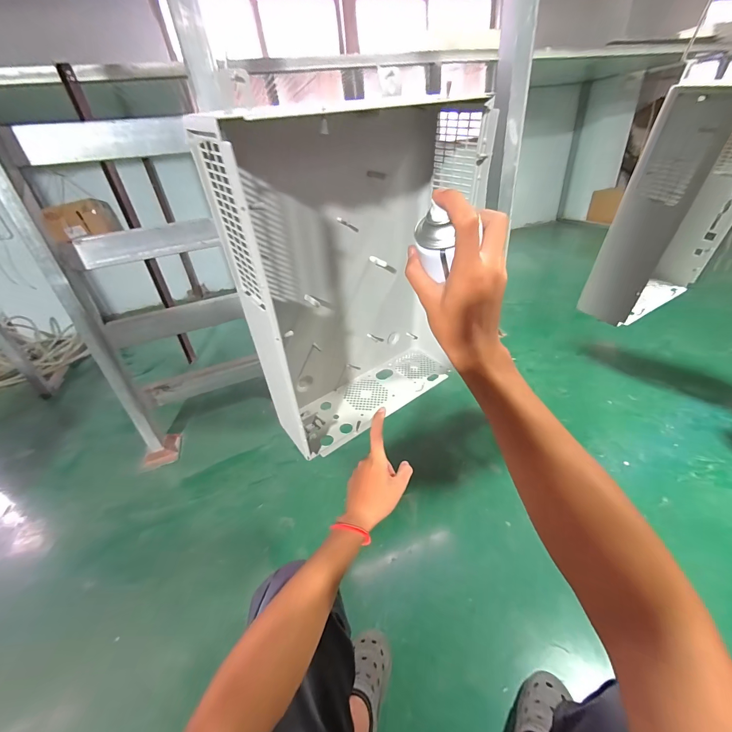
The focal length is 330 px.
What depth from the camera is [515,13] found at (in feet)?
4.258

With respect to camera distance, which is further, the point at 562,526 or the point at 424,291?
the point at 424,291

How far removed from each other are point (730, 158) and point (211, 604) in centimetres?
169.2

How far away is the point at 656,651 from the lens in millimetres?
216

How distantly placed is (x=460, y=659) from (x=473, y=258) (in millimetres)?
954

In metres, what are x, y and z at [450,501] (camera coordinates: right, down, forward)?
(0.294, 0.469, 1.139)

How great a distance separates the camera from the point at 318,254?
0.459 metres

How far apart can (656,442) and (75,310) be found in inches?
83.02

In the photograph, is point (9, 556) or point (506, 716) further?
point (9, 556)

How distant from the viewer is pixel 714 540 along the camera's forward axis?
93.5cm

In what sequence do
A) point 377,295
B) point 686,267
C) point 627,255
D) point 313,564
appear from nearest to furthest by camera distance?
point 313,564 < point 377,295 < point 627,255 < point 686,267

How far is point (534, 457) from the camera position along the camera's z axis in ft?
0.983

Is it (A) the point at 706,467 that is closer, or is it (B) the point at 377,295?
(B) the point at 377,295

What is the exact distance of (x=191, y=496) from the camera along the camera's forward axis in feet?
4.220

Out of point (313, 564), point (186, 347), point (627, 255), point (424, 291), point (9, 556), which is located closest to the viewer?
point (424, 291)

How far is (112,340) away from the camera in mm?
1217

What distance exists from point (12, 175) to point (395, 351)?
1.223 metres

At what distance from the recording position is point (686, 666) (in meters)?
0.207

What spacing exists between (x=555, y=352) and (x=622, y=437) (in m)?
0.574

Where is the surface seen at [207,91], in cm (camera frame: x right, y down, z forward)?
(-51.1, -88.3, 105.8)

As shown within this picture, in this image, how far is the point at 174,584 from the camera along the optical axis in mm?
981

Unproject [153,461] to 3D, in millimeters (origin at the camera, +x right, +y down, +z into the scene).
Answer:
(-888, 398, 1377)

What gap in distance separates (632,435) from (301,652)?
1.449m
